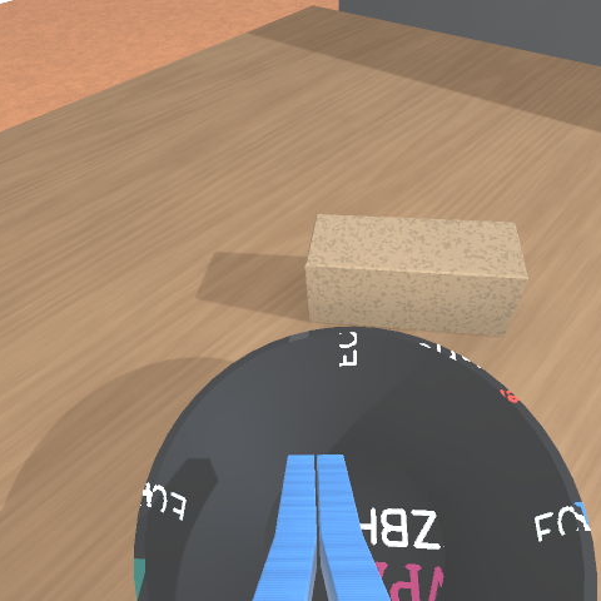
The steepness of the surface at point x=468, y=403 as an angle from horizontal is 60 deg.
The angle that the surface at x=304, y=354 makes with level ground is 62 deg.
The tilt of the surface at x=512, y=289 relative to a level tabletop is 90 deg.
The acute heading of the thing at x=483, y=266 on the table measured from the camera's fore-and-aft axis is 76 deg.
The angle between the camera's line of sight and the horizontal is 48 deg.
